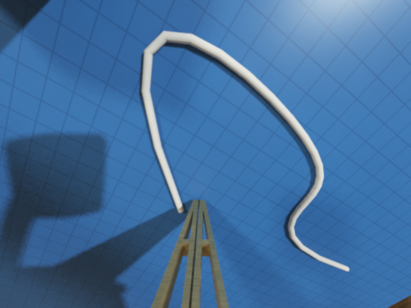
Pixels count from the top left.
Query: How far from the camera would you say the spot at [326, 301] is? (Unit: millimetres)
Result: 151 mm
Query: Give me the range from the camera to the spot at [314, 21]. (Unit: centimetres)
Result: 6.6 cm
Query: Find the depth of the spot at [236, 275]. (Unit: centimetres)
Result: 13.1 cm
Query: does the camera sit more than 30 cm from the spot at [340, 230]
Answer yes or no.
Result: no
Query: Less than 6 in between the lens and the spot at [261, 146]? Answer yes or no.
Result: yes
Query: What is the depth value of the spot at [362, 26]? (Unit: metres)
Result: 0.067 m
